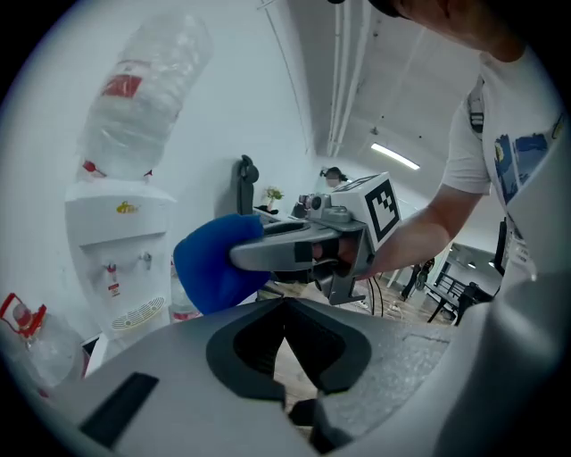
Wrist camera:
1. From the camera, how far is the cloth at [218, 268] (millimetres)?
about 115 mm
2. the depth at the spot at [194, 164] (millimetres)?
about 611 mm
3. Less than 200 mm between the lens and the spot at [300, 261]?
yes
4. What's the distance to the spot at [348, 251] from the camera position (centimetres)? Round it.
about 13 cm
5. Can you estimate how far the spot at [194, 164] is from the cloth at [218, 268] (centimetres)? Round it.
about 77 cm
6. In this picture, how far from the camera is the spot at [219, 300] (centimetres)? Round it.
about 11 cm
